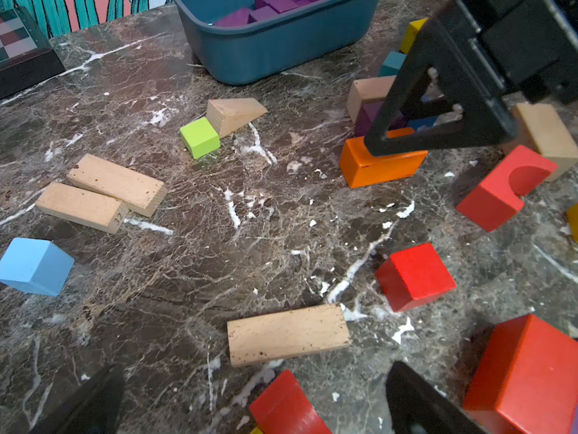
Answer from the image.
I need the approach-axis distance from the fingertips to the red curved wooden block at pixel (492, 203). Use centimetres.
approx. 12.0 cm
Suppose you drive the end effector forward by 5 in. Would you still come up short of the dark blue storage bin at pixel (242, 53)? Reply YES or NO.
YES
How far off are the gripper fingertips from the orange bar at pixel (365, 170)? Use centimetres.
approx. 18.0 cm
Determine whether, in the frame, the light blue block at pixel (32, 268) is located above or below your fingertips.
above
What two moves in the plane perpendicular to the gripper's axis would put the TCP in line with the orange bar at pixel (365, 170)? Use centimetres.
right: 9.2 cm, up: 2.4 cm
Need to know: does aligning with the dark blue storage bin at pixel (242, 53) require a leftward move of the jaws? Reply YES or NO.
YES
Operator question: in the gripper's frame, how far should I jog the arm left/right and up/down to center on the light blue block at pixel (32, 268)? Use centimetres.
left: 14.9 cm, down: 2.1 cm
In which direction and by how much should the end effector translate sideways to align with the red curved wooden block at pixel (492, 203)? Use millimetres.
right: 175 mm
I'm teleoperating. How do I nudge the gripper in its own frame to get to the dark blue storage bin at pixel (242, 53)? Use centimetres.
left: 1.1 cm, up: 10.7 cm, forward: 26.1 cm
